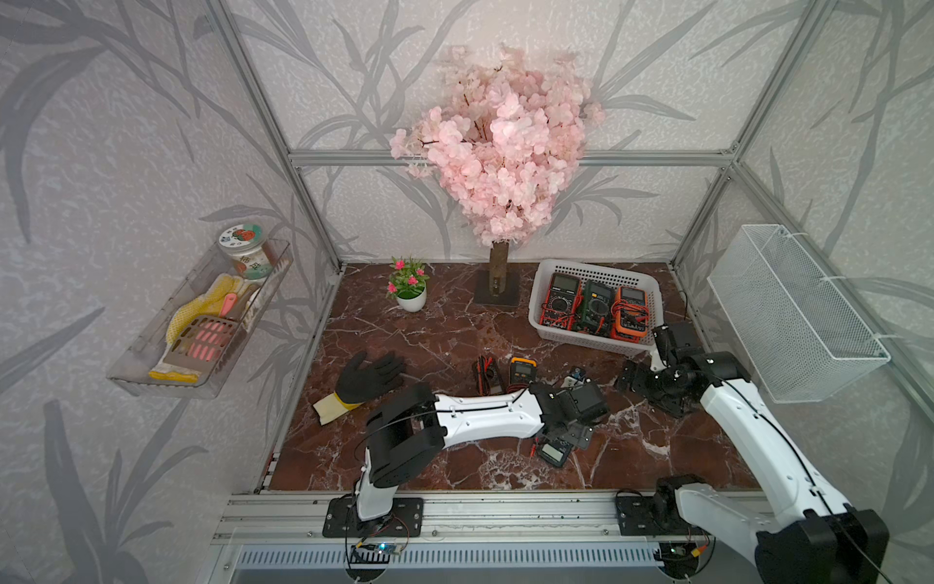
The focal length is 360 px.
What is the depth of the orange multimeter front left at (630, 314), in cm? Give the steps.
True size ≈ 10.1 cm
Edge pixels: (611, 314), (649, 314)
Size in the image = 649 - 611 = 38 px
Distance = focal length · true size / size in the image = 360 · 10.1 / 38 = 95.7 cm
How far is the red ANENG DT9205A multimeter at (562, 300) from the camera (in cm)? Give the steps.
True size ≈ 10.7 cm
Edge pixels: (544, 295), (581, 304)
Size in the image = √((581 - 544)² + (304 - 295)²) = 38 px
Distance = focal length · true size / size in the image = 360 · 10.7 / 38 = 101.4 cm
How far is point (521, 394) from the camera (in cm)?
56.7
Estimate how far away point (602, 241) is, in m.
1.226
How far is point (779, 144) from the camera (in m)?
0.850
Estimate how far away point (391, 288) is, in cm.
100.3
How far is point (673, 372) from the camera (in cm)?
58.5
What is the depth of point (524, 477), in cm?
80.7
